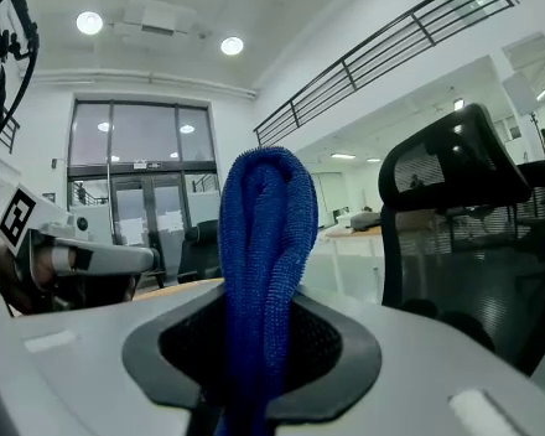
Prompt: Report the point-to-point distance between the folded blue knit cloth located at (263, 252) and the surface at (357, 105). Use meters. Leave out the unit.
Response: 3.64

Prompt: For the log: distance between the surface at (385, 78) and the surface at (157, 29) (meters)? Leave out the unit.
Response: 4.12

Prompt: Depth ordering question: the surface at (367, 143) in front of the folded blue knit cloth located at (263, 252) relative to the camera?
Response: no

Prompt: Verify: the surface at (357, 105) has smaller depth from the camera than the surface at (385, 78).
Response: no

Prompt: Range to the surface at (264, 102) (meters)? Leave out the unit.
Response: 4.71

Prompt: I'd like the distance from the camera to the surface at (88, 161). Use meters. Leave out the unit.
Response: 2.83

